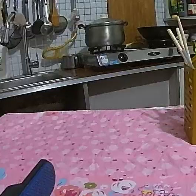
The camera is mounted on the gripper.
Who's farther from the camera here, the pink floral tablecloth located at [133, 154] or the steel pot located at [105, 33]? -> the steel pot
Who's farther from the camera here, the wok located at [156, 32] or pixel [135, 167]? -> the wok located at [156, 32]
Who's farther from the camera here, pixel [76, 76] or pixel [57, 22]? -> pixel [57, 22]
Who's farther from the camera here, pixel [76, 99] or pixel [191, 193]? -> pixel [76, 99]
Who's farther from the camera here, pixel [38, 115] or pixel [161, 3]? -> pixel [161, 3]
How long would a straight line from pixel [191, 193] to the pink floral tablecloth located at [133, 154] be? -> about 0.13 m
